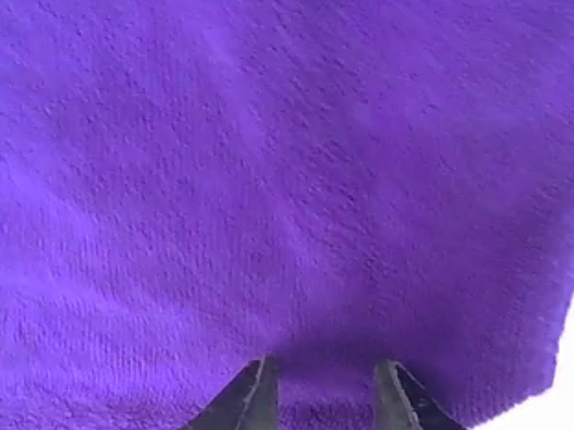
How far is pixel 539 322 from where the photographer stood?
0.408ft

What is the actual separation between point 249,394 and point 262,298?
2.4cm

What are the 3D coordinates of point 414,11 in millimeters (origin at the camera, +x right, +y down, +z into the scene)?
(19, -30, 110)

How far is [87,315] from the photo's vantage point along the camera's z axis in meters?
0.150

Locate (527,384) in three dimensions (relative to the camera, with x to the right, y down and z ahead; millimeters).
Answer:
(46, 32, 133)

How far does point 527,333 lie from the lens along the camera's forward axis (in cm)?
12.6

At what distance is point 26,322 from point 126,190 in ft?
0.140

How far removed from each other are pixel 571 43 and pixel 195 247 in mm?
73

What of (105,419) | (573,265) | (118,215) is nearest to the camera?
(573,265)

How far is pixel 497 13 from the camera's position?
0.106 m

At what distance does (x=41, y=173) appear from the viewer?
0.138m

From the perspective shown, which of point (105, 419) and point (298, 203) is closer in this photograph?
point (298, 203)

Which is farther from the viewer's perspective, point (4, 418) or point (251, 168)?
point (4, 418)

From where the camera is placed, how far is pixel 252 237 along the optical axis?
13.3 centimetres

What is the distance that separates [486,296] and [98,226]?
73 mm

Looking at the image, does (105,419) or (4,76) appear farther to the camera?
(105,419)

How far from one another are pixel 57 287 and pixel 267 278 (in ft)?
0.146

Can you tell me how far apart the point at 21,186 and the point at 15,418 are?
63 mm

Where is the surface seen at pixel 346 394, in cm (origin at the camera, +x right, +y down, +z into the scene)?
(1.2, 3.7, 14.7)

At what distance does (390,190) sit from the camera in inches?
4.82

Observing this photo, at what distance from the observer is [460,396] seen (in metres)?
0.137

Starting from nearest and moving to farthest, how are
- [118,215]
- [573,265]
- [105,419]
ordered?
[573,265]
[118,215]
[105,419]

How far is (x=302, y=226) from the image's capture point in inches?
5.10
